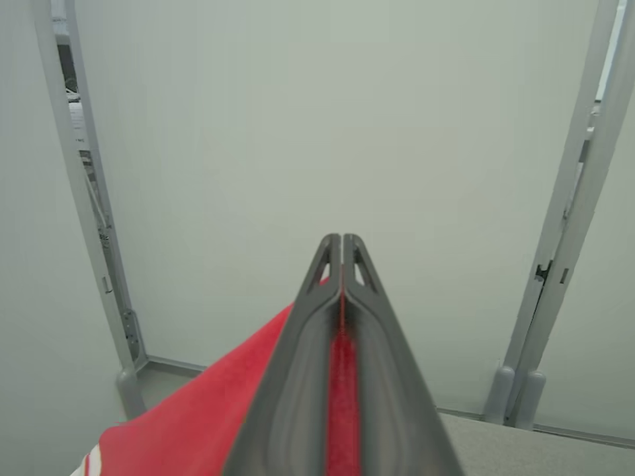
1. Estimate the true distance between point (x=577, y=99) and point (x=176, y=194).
About 78.8 centimetres.
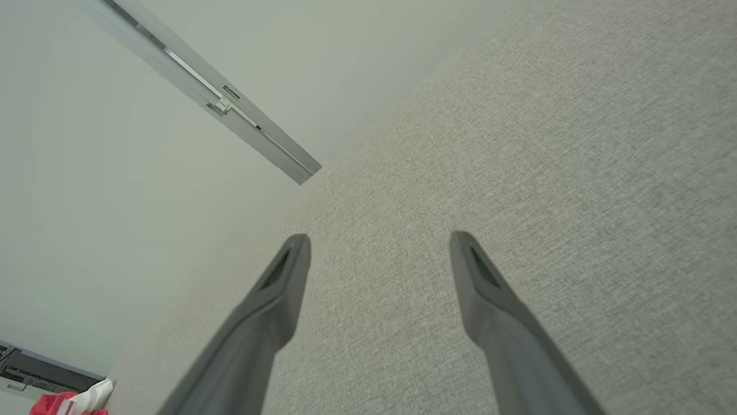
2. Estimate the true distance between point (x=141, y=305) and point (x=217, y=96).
About 66.6 centimetres.
